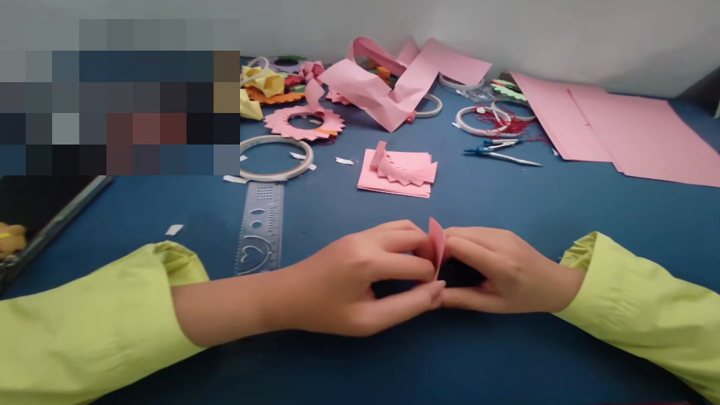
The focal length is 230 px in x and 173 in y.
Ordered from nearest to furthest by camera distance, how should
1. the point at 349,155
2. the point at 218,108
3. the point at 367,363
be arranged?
the point at 367,363 → the point at 349,155 → the point at 218,108

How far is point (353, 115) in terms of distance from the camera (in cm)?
34.6

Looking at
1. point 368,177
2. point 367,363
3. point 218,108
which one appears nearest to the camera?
point 367,363

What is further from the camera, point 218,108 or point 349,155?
point 218,108

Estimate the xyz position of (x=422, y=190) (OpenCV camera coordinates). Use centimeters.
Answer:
(7.3, -1.8, 25.7)

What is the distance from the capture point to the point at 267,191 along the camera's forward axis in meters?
0.26

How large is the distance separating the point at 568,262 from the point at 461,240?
0.14 metres

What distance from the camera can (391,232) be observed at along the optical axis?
163mm

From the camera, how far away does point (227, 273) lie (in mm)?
205

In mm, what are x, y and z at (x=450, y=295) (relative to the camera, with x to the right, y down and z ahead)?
(64, 87, 152)

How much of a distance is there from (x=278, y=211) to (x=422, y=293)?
170 millimetres

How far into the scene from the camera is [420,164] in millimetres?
273

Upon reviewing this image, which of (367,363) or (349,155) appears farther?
(349,155)

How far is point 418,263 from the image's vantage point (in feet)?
0.46

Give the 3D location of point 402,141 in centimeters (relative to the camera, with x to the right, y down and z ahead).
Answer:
(6.0, -11.2, 31.3)

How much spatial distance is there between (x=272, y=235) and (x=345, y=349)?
0.14 m

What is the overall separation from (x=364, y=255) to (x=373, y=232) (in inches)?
1.21

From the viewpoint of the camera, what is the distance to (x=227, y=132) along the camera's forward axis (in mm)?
322

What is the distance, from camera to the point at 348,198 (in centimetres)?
25.2

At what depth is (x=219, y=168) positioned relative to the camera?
1.077ft

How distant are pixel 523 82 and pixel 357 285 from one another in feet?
1.85

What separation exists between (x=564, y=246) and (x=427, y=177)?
0.566 feet
